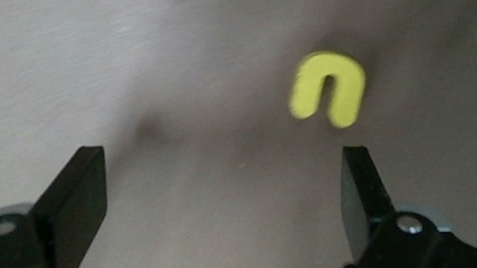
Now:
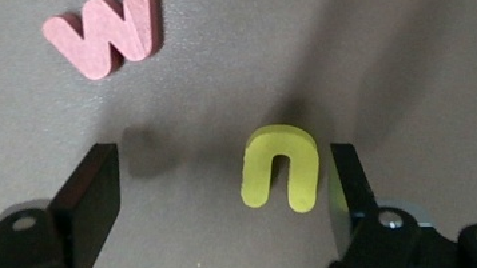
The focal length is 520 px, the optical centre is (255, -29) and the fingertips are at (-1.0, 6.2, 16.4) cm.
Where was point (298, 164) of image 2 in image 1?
[345, 85]
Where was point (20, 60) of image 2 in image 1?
out of view
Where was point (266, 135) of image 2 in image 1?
[320, 57]
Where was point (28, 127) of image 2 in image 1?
[106, 25]
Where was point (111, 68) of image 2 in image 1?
out of view
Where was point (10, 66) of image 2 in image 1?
out of view
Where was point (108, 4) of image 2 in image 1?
out of view
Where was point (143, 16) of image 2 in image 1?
out of view
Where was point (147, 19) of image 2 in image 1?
out of view
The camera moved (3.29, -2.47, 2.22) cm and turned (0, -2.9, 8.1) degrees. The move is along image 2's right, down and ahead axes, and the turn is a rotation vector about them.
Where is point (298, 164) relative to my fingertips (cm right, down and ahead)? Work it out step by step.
In image 1: (345, 85)
Lens distortion: small
Without the rotation = (345, 85) rotated by (0, 2.9, -8.1) degrees = (388, 70)
Parallax in y = 70 - 164 = -94 px
Pixels from centre = 70 - (-29) = 99 px
Depth = (focal length * move down - pixels from centre * move ahead) / parallax = (520 * (-2.47) - 99 * 2.22) / (-94) = (-1284.4 - 219.78) / (-94) = -1504.18 / (-94) = 16.0 cm
Right of the camera = (x - centre x) * depth / focal length = (298 - 255) * 16.0 / 520 = 1.3 cm
Down from the camera = (y - centre y) * depth / focal length = (164 - (-29)) * 16.0 / 520 = 5.9 cm
From the fingertips = (right, down, depth) - fingertips = (1.3, 5.9, 16.0) - (-1.0, 6.2, 16.4) = (2.3, -0.3, -0.4) cm
Is that point where the fingertips would close? maybe
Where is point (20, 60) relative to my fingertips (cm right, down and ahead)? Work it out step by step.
In image 1: out of view, so can't triangulate
Depth ≈ 16.7 cm
Right of the camera = (x - centre x) * depth / focal length = (20 - 255) * 16.7 / 520 = -7.5 cm
Down from the camera = (y - centre y) * depth / focal length = (60 - (-29)) * 16.7 / 520 = 2.9 cm
From the fingertips = (right, down, depth) - fingertips = (-7.5, 2.9, 16.7) - (-1.0, 6.2, 16.4) = (-6.5, -3.3, 0.3) cm
Is that point where the fingertips would close? no
